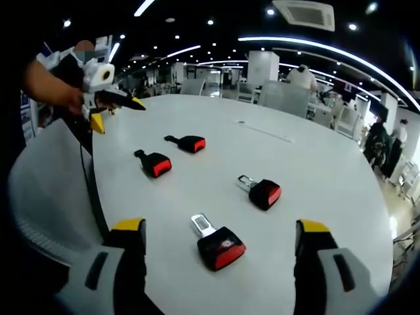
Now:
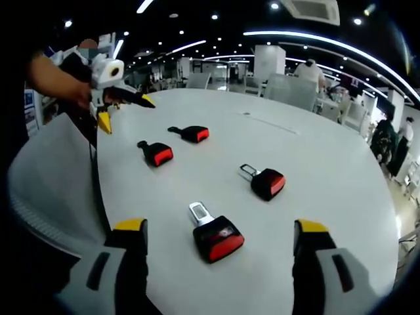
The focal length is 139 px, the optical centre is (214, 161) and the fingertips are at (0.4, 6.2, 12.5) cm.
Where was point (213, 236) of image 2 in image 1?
[217, 247]
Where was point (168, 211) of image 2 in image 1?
[170, 223]
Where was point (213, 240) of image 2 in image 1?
[217, 250]
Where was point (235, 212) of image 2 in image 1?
[235, 223]
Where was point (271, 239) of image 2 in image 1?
[270, 247]
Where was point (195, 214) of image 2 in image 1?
[198, 226]
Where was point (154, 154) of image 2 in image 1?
[153, 165]
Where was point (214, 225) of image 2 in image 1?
[217, 236]
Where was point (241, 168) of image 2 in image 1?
[238, 180]
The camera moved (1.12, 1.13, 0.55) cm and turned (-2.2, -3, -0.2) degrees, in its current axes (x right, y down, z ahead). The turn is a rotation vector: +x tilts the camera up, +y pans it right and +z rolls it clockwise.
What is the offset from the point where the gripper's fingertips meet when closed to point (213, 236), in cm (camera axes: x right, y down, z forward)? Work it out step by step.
In image 1: (217, 247)
Lens distortion: large, but it mostly cancels out here
With the camera's turn undone = (217, 247) rotated by (2.2, 3, 0.2) degrees = (224, 240)
Parallax in x = 224 - 213 = 11 px
Pixels from centre = 224 - 214 = 10 px
Depth = (focal length · move right - pixels from centre · move ahead) / parallax = (139 · 1.12 - 10 · 0.55) / 11 = (155.68 - 5.5) / 11 = 150.18 / 11 = 13.7 cm
Right of the camera ≈ -0.1 cm
Down from the camera ≈ 8.4 cm
Offset = (right, down, depth) - fingertips = (-0.1, 8.4, 13.7) - (0.4, 6.2, 12.5) = (-0.5, 2.2, 1.2) cm
If I closed now, would that point be between the fingertips? no
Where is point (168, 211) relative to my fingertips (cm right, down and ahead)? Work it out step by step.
In image 1: (170, 223)
Lens distortion: too large to triangulate
Estimated depth ≈ 19.2 cm
Right of the camera ≈ -6.9 cm
Down from the camera ≈ 7.6 cm
Offset = (right, down, depth) - fingertips = (-6.9, 7.6, 19.2) - (0.4, 6.2, 12.5) = (-7.3, 1.4, 6.7) cm
If I closed now, would that point be between the fingertips? no
